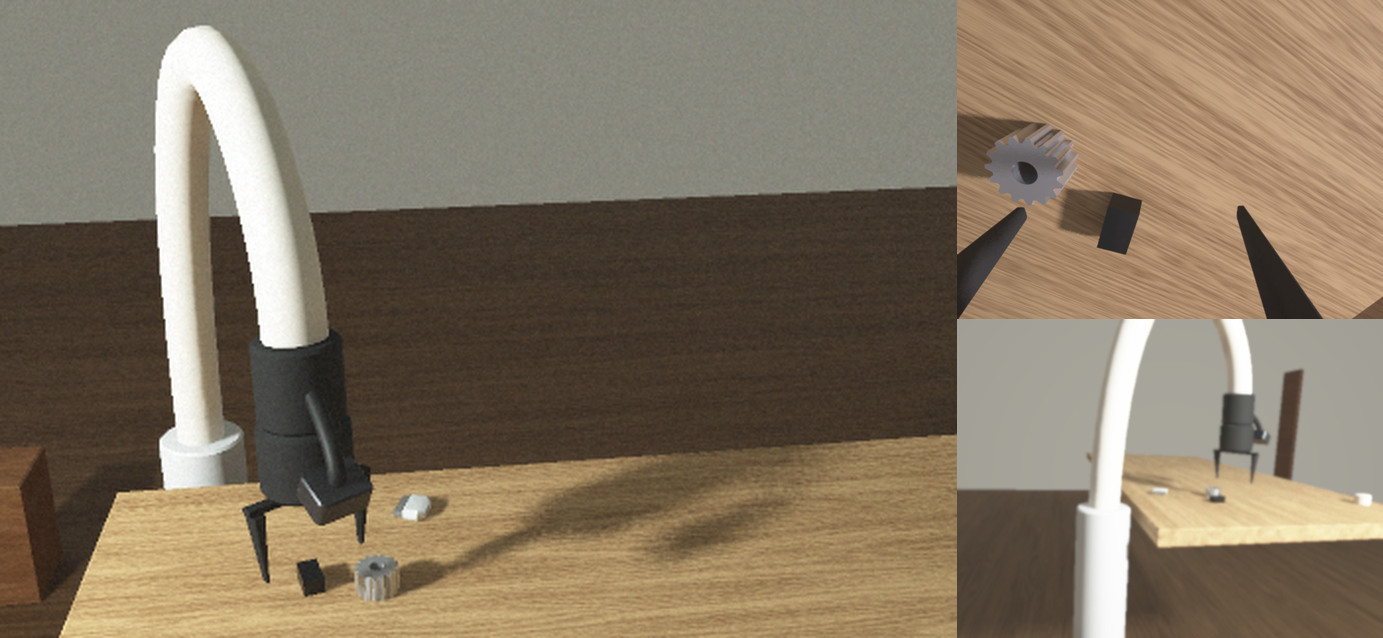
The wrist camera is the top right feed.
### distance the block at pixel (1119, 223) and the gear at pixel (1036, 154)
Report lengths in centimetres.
5.9

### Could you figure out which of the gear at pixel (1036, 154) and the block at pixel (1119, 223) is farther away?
block

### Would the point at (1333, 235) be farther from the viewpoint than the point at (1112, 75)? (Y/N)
Y

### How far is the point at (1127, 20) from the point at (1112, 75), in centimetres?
2.6

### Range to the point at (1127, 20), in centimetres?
12.3

